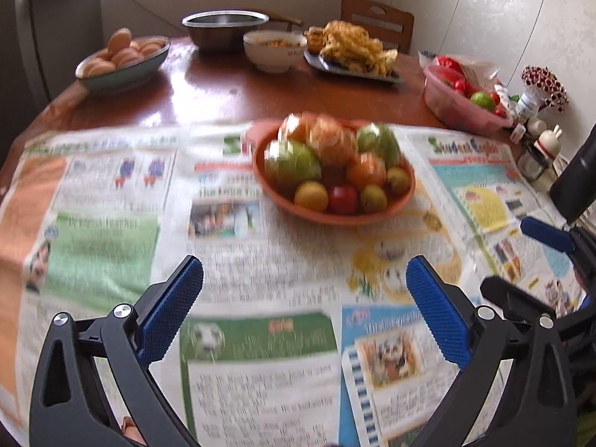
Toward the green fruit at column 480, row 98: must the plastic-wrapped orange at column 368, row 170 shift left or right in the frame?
right
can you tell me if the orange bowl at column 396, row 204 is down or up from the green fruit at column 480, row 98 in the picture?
down
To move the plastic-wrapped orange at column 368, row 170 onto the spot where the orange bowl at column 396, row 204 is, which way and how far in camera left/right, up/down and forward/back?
right 2.7 cm, down 2.9 cm, forward 0.3 cm
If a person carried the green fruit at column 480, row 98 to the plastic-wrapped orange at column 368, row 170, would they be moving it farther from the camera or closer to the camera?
closer
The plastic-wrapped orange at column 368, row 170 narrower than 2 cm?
no
